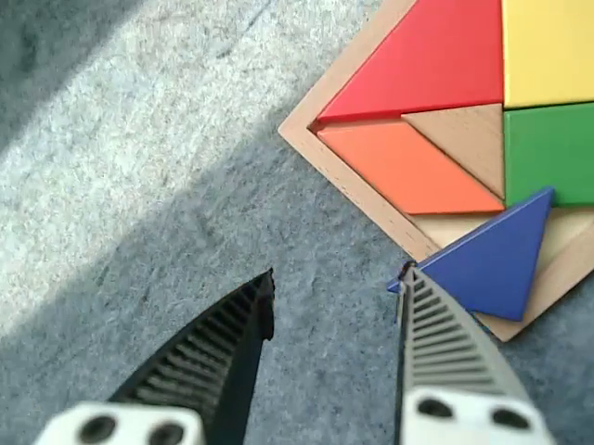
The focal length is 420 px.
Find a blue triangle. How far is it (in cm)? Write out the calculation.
Location: (492, 260)
Edge pixels: (483, 224), (528, 297)
Apparent size = √((528 - 483)² + (297 - 224)²) = 86 px
Actual size ≈ 2.9 cm
Distance = focal length × actual size / apparent size = 420 × 2.9 / 86 = 14.2 cm
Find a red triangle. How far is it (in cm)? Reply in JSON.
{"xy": [427, 56], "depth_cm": 15.5}
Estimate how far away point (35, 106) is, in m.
0.221
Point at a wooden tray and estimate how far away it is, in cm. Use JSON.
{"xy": [299, 128], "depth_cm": 17.0}
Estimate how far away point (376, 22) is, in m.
0.161
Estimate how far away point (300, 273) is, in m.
0.181
